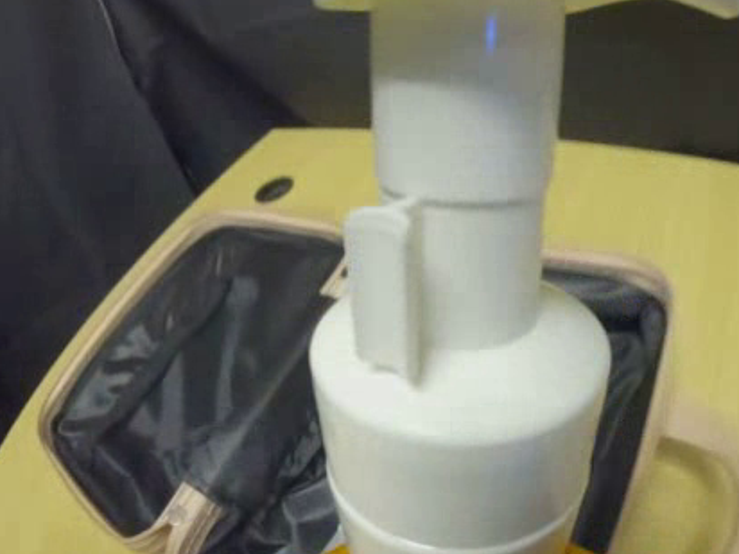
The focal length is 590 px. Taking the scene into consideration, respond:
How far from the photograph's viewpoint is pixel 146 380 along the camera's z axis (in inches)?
16.14

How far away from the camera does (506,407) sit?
0.240 ft

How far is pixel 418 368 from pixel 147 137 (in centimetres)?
76.6

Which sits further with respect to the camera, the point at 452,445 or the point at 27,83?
the point at 27,83

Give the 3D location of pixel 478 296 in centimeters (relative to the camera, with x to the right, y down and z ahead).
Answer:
(1.4, 0.3, 7.6)

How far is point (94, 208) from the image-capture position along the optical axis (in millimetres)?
826

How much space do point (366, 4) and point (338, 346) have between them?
5.5cm

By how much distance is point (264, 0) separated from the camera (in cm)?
60.3

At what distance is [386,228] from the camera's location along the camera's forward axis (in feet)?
0.237

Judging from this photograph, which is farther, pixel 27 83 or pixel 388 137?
pixel 27 83

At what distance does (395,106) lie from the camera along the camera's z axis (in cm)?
7.1

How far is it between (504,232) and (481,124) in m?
0.016

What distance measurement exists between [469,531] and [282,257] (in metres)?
0.399

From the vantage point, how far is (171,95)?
0.697 meters

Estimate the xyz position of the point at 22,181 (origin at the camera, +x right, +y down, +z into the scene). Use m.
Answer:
(-0.532, -0.176, 0.778)

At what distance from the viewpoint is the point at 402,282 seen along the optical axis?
0.241 feet

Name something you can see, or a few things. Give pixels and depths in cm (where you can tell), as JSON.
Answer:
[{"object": "open suitcase", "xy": [146, 422]}, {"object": "white pump bottle", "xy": [460, 350], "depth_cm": 8.0}]

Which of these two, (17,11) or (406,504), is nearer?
(406,504)
